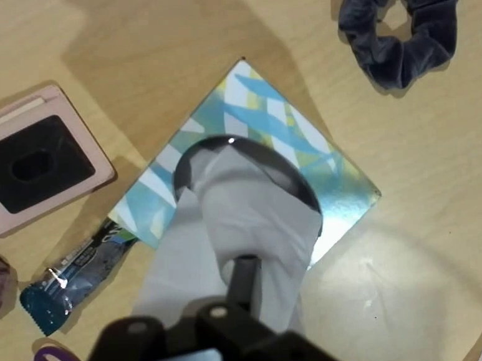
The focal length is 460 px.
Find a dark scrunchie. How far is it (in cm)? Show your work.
Position in the image: (393, 61)
Endpoints: (350, 44), (456, 44)
Apparent span = 456 - 350 = 106 px
True span ≈ 8.2 cm
Depth = focal length · true span / apparent span = 460 · 8.2 / 106 = 35.6 cm
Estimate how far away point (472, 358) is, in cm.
49.1
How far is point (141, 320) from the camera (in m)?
0.11
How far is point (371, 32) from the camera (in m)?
0.34
